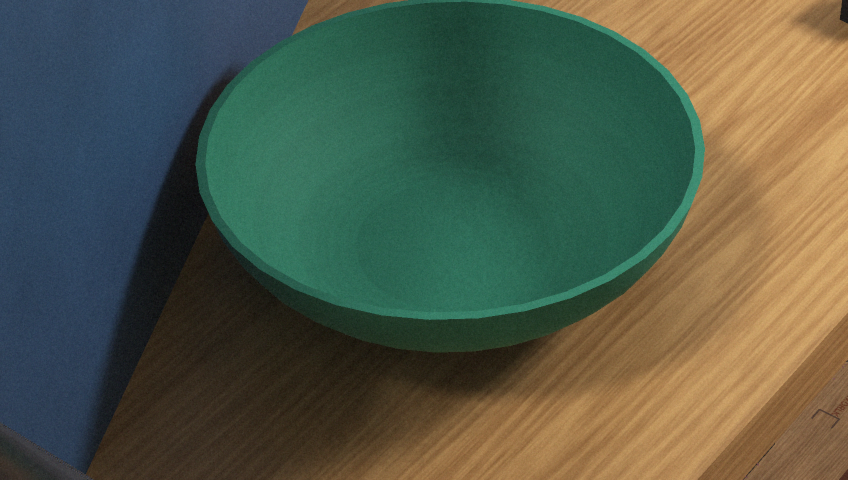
At what distance from the camera does the bowl near [450, 171] appear?

The distance between the camera and the bowl near [450, 171] comes out to 65.6 cm.

Distance of the surface at [595, 384] from the lens?

Looking through the camera, the surface at [595, 384] is about 58.6 cm away.

How far is the surface at [447, 184] beyond the surface at [107, 85] as seen from the camera?

How much farther the surface at [447, 184] is than the surface at [107, 85] from the camera: 10.8 cm.

Checking: how far is the surface at [243, 241] from my camera right now?

The camera is separated from the surface at [243, 241] by 59.9 cm.

Is the surface at [285, 94] more than 120 cm from where the picture was taken? Reply YES or NO.

NO

What distance is the surface at [180, 238] from the camera at?

The photo places the surface at [180, 238] at a depth of 62.5 cm.

Tell me the distance from the viewpoint to the surface at [428, 110].

The camera sees the surface at [428, 110] at a depth of 66.5 cm.

how far the surface at [428, 110] from the bowl near [450, 171]

From the surface at [428, 110] to the bowl near [450, 171] it is 2.4 cm.

